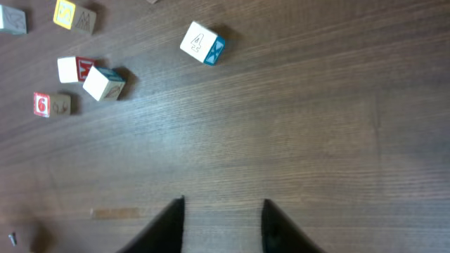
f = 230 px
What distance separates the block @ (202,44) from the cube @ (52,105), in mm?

about 225 millimeters

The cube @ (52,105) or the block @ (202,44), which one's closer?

the block

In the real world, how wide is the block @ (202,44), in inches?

about 1.6 inches

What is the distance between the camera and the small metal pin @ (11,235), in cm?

about 39.0 centimeters

